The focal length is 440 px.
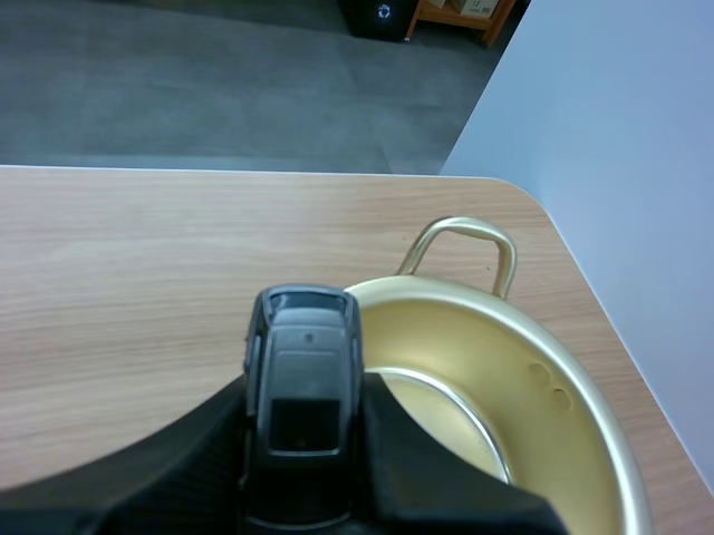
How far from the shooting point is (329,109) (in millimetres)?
1693

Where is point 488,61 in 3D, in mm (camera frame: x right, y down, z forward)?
(676, -1111, 2287)

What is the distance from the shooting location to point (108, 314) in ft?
0.976

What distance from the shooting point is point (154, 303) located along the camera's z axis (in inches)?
12.21

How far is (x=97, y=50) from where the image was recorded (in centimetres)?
153.7

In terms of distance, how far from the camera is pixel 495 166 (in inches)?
20.20

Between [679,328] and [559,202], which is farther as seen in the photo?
[559,202]

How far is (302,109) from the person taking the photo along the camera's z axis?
1.649m

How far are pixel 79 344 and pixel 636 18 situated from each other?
46.9 centimetres

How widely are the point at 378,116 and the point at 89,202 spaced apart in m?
1.555

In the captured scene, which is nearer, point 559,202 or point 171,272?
point 171,272

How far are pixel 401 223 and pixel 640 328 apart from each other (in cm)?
20.9

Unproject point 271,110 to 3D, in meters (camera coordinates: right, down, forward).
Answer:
(-0.328, -0.592, 1.597)

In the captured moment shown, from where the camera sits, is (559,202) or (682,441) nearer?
(682,441)

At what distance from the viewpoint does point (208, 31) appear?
5.780ft

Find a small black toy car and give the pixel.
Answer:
(301, 397)

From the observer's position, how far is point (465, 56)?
7.376 ft

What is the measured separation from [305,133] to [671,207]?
1.421 meters
